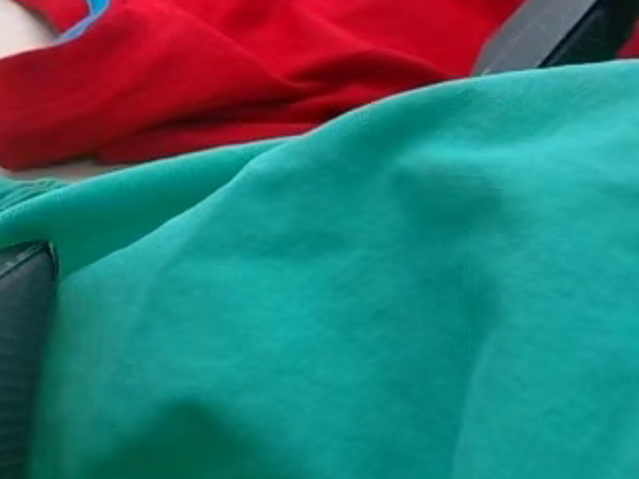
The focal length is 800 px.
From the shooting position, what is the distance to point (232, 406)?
3.19 inches

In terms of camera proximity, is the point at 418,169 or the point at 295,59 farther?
the point at 295,59

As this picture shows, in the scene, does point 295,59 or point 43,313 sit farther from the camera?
point 295,59

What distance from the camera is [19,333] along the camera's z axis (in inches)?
3.17

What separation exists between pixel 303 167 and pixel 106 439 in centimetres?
3.8

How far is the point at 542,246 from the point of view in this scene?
0.271 feet

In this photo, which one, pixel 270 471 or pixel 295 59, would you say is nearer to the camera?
pixel 270 471

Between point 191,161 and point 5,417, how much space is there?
0.047 metres

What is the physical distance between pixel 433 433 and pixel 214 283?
0.093 ft

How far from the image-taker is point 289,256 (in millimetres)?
90

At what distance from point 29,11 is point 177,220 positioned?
305 millimetres

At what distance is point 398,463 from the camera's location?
0.077 metres

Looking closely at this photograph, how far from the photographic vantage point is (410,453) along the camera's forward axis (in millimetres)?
78

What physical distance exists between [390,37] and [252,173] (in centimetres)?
22.1

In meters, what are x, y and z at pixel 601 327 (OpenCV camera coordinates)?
(0.025, 0.008, 0.076)

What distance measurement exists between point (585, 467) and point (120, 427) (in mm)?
45

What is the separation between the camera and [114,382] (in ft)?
0.283

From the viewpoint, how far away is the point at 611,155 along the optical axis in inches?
3.51

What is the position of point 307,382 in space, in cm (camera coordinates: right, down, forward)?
(-0.1, 1.4, 8.2)

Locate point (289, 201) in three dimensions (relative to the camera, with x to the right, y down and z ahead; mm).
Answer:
(-4, -4, 93)

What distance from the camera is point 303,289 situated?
0.289 ft
